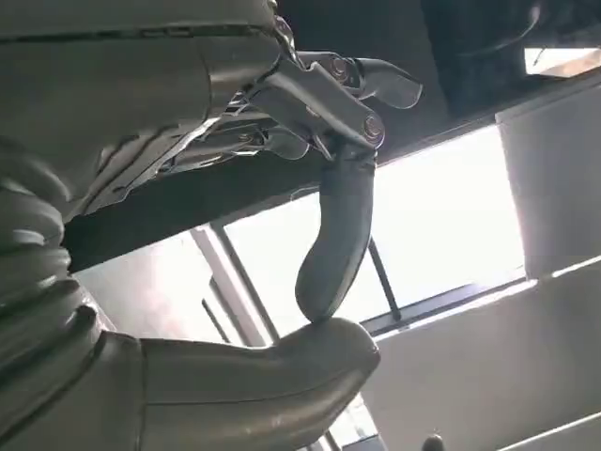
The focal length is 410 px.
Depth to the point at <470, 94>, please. 33.1cm
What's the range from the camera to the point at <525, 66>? 32.8cm
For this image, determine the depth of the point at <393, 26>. 31.2cm
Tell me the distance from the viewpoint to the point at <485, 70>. 32.6cm
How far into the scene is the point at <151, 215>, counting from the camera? 33.2cm
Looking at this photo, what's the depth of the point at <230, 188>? 32.0cm
